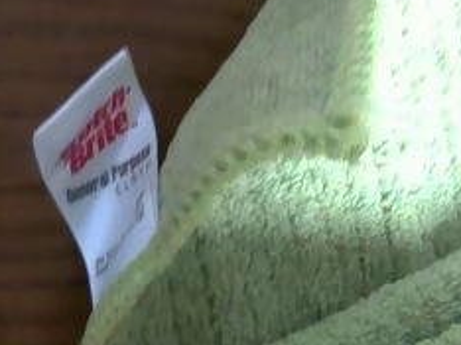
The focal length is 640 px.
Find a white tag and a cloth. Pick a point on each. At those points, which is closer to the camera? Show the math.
White tag: at (95, 140), depth: about 11.1 cm
Cloth: at (450, 288), depth: about 14.4 cm
Comparison: 11.1 < 14.4
Closer: white tag
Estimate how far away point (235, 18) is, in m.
0.121
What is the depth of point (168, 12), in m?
0.115
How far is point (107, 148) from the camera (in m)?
0.111
